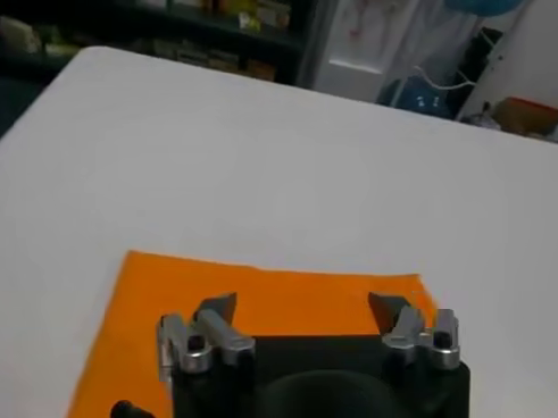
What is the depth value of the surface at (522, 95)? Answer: About 6.6 feet.
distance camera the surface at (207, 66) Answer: About 5.9 feet.
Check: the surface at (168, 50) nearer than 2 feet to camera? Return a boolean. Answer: False
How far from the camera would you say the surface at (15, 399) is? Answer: About 0.8 feet.
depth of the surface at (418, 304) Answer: About 1.2 feet.
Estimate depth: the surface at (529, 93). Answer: About 6.6 feet.
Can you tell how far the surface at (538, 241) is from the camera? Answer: About 1.5 feet.
